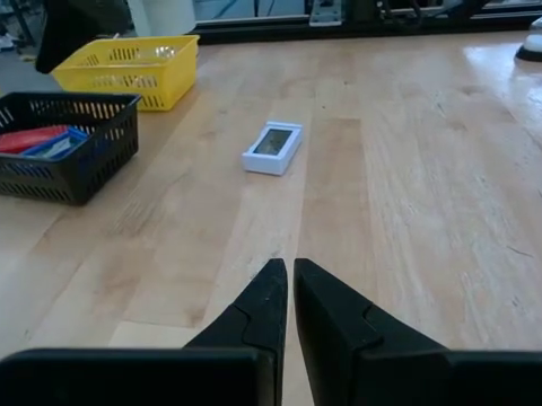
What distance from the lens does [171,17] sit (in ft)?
1.696

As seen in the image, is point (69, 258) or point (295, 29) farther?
point (295, 29)

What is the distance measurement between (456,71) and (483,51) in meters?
0.089

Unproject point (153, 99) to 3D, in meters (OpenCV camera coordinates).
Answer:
(-0.134, -0.117, 0.408)

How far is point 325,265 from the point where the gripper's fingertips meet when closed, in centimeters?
12.0

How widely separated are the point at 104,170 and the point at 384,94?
0.303 meters

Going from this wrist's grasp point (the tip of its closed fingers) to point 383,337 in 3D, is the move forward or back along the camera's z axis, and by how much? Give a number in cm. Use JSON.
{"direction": "back", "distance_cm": 4.8}

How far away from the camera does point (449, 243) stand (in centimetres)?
23.3

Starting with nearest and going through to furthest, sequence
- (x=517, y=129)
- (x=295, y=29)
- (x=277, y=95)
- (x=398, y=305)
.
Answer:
1. (x=398, y=305)
2. (x=517, y=129)
3. (x=277, y=95)
4. (x=295, y=29)

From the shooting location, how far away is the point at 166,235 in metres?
0.254

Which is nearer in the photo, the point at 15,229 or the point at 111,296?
the point at 111,296

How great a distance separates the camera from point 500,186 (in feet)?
0.902

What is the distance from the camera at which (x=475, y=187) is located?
0.276 meters

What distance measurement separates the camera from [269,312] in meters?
0.070

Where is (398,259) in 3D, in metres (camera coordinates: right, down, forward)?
(0.077, 0.035, 0.226)

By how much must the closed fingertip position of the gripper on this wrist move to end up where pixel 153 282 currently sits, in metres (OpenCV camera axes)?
(-0.077, 0.029, 0.112)

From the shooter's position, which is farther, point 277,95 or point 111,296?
point 277,95

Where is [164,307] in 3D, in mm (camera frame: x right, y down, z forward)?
(-61, 60, 206)

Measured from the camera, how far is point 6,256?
0.245 metres

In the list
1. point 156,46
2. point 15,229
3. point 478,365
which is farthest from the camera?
point 156,46

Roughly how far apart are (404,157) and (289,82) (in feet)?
0.673

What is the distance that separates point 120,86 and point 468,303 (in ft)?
1.278

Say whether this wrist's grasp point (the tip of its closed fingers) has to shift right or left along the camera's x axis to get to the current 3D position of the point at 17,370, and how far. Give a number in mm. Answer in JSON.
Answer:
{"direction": "left", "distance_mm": 29}

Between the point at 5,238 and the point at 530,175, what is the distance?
396mm

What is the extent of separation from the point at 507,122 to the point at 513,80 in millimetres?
106

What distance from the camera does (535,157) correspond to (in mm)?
301

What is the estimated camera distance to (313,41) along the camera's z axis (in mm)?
589
